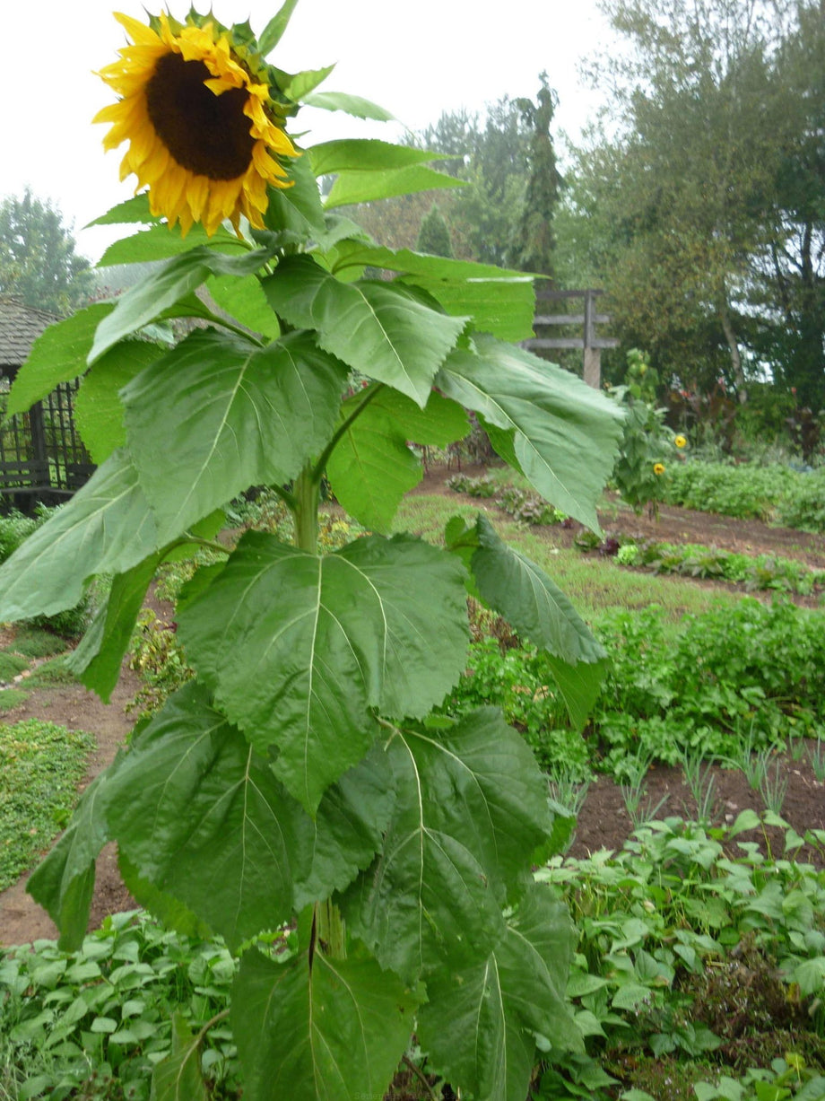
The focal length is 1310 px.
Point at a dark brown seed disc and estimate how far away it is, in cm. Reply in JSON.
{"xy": [199, 119], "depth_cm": 122.3}
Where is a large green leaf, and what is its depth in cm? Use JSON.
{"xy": [326, 646], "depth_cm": 120.9}
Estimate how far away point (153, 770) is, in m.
1.259
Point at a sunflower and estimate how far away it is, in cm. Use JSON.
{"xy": [195, 124], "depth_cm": 122.4}
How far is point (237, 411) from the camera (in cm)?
120.1
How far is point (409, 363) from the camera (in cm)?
117.7
